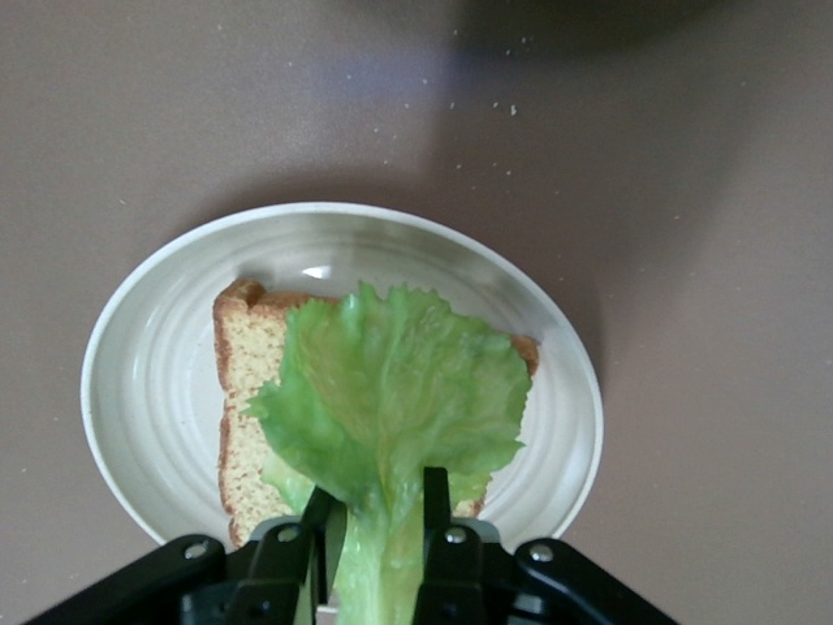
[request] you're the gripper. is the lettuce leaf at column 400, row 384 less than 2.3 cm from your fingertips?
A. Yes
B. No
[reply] B
